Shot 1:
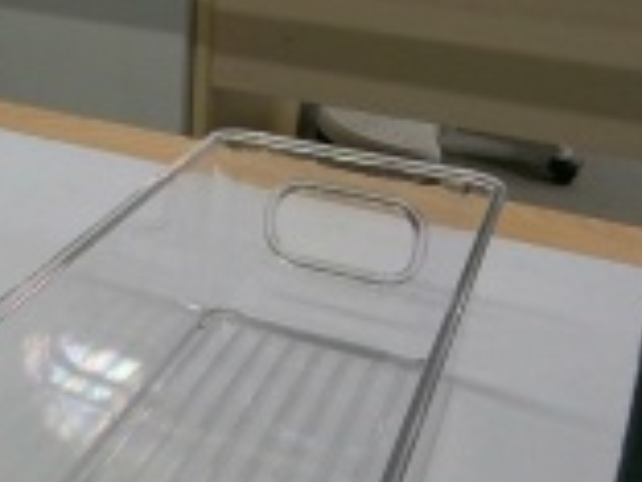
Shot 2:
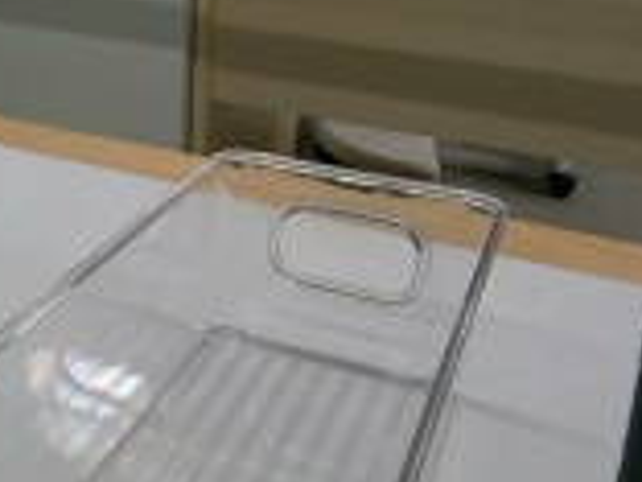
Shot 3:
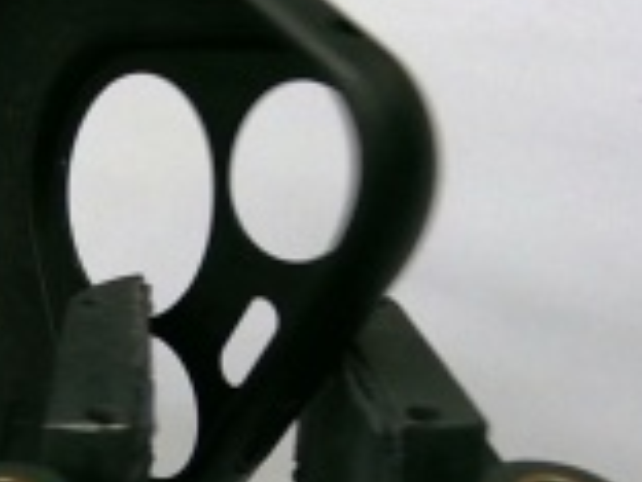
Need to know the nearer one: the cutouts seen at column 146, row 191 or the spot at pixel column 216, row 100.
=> I'd say the spot at pixel column 216, row 100.
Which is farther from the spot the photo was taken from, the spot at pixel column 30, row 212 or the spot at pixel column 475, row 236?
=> The spot at pixel column 475, row 236, it's more distant.
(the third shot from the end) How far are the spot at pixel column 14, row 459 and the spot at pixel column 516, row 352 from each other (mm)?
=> Straight line: 195 mm.
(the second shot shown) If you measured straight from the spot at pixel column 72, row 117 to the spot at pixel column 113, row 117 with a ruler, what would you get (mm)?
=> About 90 mm apart.
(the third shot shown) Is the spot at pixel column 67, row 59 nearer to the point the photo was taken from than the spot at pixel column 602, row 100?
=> yes
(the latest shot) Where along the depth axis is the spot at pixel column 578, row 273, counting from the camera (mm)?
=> That's 253 mm.
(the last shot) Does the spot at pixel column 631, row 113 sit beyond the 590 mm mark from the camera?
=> no
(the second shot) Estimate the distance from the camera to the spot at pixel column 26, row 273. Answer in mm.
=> That's 370 mm.
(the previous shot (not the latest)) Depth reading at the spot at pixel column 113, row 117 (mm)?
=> 1649 mm from the camera.
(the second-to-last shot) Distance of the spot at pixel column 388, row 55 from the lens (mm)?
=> It's 1498 mm away.
